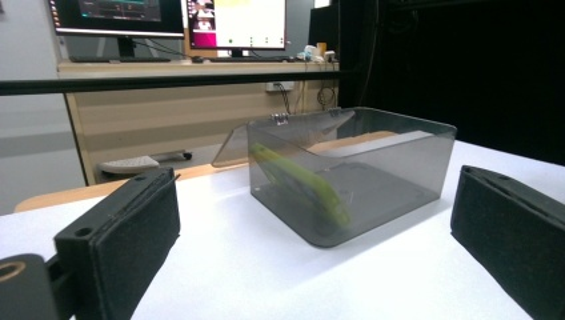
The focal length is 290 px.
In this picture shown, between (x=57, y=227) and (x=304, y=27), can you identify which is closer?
(x=57, y=227)

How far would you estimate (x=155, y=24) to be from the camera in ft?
5.131

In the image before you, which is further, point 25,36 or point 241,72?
point 241,72

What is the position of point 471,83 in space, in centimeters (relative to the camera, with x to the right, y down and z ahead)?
(84.2, -34.3, 128.7)

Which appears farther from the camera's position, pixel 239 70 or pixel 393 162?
pixel 239 70

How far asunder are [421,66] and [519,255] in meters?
1.633

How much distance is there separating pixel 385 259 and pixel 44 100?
1334 millimetres

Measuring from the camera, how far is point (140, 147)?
1375 millimetres

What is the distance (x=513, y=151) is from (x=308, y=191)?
1315 millimetres

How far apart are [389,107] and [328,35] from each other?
0.775 meters

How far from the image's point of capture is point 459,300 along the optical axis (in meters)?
0.231

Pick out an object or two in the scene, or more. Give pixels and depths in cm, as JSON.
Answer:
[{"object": "box", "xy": [392, 166], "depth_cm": 30.2}, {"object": "case", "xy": [300, 182], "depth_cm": 28.6}]

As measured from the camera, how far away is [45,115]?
1108 millimetres

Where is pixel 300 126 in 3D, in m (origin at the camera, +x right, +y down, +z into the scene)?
(0.025, -0.050, 0.431)

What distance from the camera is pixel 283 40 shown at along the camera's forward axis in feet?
6.159

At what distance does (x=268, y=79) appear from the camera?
1260 mm

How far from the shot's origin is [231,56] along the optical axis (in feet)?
6.052

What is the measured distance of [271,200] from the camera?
0.347 meters
